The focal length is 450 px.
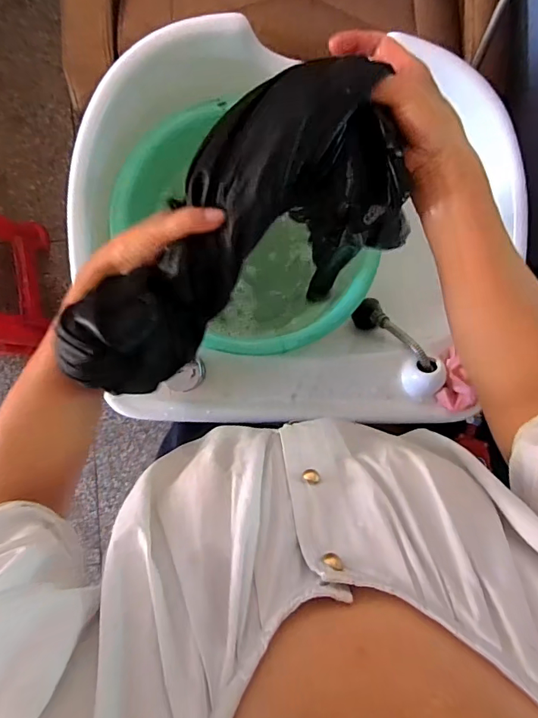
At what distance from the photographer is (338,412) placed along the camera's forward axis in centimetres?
64.2

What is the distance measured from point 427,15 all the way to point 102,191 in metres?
0.58

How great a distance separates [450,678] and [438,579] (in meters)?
0.04

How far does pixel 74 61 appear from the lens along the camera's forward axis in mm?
634

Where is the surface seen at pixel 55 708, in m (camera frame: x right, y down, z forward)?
(-0.083, 0.136, 0.174)

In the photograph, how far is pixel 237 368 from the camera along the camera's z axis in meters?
0.63

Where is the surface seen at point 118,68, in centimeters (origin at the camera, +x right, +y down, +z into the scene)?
(-17.9, -34.6, 53.0)

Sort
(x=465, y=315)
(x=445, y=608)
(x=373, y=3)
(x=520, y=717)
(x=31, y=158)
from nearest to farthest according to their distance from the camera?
(x=520, y=717) < (x=445, y=608) < (x=465, y=315) < (x=373, y=3) < (x=31, y=158)

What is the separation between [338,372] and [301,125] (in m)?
0.39

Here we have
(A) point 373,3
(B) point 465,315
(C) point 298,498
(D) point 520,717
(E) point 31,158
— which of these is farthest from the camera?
(E) point 31,158

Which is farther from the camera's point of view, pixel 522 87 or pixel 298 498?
pixel 522 87

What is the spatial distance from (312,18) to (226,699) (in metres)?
0.83

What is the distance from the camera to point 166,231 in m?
0.34

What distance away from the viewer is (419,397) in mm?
642

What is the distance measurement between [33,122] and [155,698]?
1453mm

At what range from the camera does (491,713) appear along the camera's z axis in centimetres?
17.9

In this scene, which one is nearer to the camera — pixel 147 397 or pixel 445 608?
pixel 445 608

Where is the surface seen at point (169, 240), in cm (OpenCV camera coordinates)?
(-7.7, -9.2, 34.7)

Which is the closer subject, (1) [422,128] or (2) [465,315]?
(1) [422,128]

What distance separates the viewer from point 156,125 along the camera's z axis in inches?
22.87

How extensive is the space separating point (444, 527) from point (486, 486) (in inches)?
2.31

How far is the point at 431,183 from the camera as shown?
0.35 m

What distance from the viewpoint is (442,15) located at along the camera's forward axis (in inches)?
27.63
